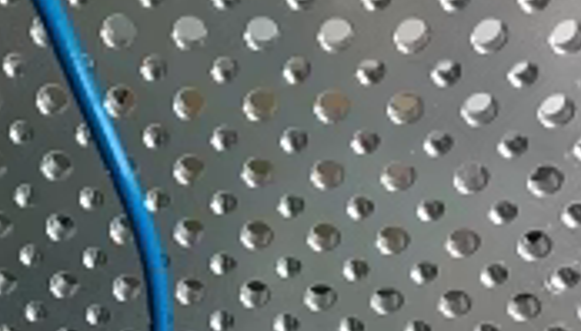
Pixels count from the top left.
Q1. How far apart are pixel (378, 71) and pixel (232, 142) in real space, point to point? Give it in metres. Roughly is fine. Tell me briefly.
A1. That's roughly 0.05m.

Q2. How distant is pixel (535, 31) from pixel (205, 1)? Give it in metres. Roughly is fine. Tell me briefly.
A2. About 0.09m apart.

Q3. I'd like the distance from the camera to pixel (205, 1). Give it in metres. Roughly is fine. Tell me briefly.
A3. The camera is 0.28m from pixel (205, 1).

Q4. Say the depth of pixel (535, 31). Give it in metres. Roughly is fine. Tell me briefly.
A4. 0.28m, roughly.

Q5. Find the real distance, not the image one, between pixel (222, 312) and pixel (235, 81). Give it in metres. Roughly is fine. Tell me briefly.
A5. About 0.08m, straight-line.

Q6. Camera-to-pixel (232, 142) range? Give it in metres. Roughly is fine. Tell me briefly.
A6. Close to 0.29m.

